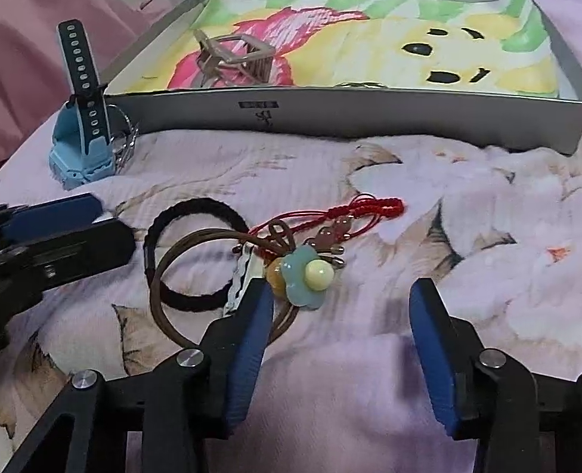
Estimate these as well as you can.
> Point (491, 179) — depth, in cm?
14.0 centimeters
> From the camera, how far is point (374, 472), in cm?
8.2 centimeters
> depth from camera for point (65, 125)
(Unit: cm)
21.1 centimeters
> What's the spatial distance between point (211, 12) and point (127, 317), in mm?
358 millimeters
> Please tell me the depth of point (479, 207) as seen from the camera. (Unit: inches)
5.4 inches
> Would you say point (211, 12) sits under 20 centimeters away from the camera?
Nope
